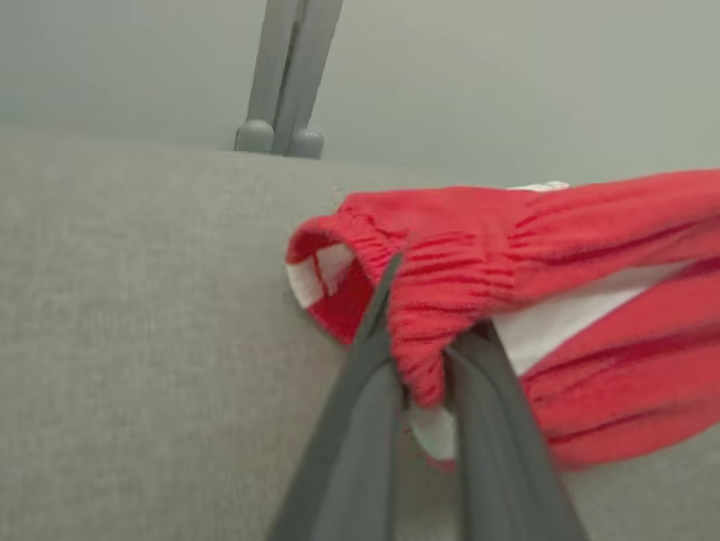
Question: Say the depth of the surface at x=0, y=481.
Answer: About 14.3 centimeters.

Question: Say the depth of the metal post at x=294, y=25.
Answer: About 52.7 centimeters.

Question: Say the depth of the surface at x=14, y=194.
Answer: About 22.2 centimeters.

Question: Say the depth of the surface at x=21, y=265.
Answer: About 19.4 centimeters.

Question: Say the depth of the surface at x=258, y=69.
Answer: About 54.3 centimeters.

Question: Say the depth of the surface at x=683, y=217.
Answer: About 10.7 centimeters.

